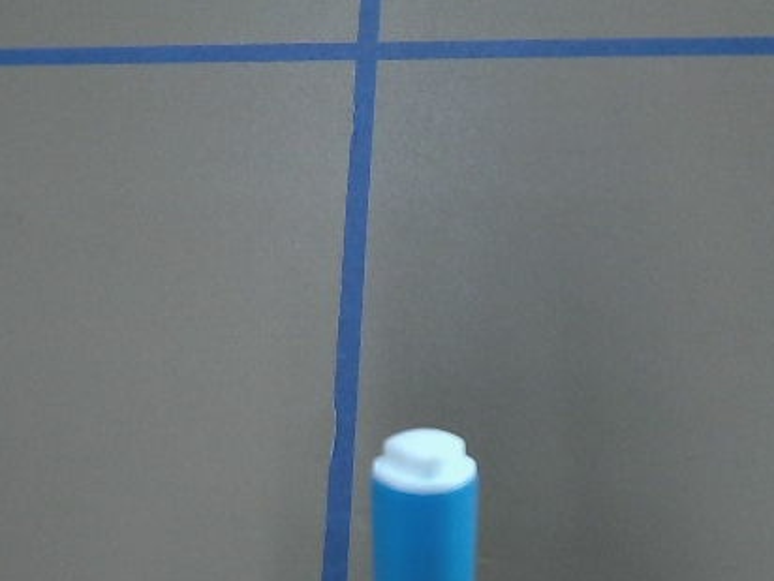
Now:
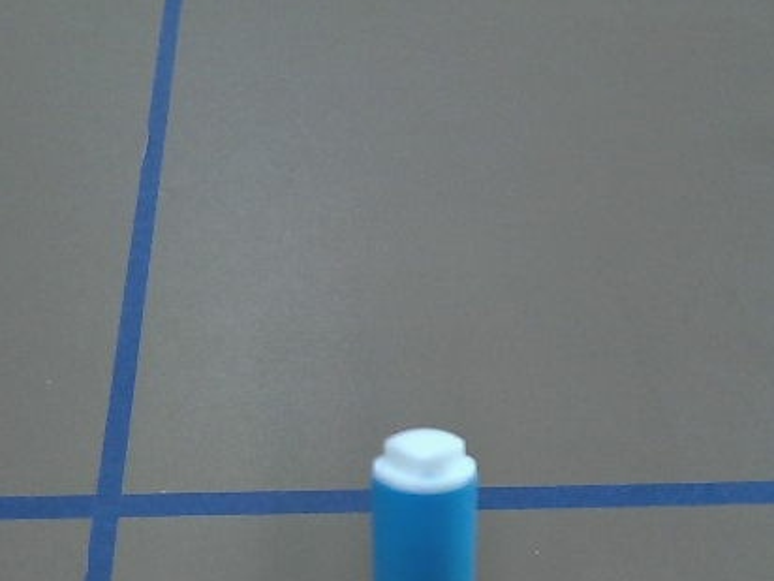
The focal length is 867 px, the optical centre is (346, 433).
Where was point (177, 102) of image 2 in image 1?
[372, 356]
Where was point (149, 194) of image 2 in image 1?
[342, 516]
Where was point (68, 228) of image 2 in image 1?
[247, 568]
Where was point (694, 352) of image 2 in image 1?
out of view
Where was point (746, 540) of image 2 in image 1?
out of view
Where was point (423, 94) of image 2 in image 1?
[694, 349]
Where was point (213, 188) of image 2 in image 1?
hidden
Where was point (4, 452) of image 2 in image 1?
out of view
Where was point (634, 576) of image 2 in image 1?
out of view
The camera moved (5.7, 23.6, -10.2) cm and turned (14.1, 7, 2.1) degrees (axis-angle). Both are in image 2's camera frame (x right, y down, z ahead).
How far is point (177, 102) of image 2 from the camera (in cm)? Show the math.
Match in image 1: (372, 356)
Lens distortion: small
Corrected for the turn = (372, 356) rotated by (-14.1, -7, -2.1) degrees = (266, 572)
Disparity in y = 572 - 102 = 470 px
Pixels from centre = 572 - 433 = 139 px
Depth = (focal length * move down - pixels from centre * move ahead) / disparity = (867 * 23.6 - 139 * (-10.2)) / 470 = (20461.2 - (-1417.8)) / 470 = 21879 / 470 = 46.6 cm
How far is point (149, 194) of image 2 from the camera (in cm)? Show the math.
Match in image 1: (342, 516)
Lens distortion: small
Corrected for the turn = (342, 516) rotated by (-14.1, -7, -2.1) degrees = (239, 745)
Disparity in y = 745 - 194 = 551 px
Pixels from centre = 745 - 433 = 312 px
Depth = (focal length * move down - pixels from centre * move ahead) / disparity = (867 * 23.6 - 312 * (-10.2)) / 551 = (20461.2 - (-3182.4)) / 551 = 23643.6 / 551 = 42.9 cm
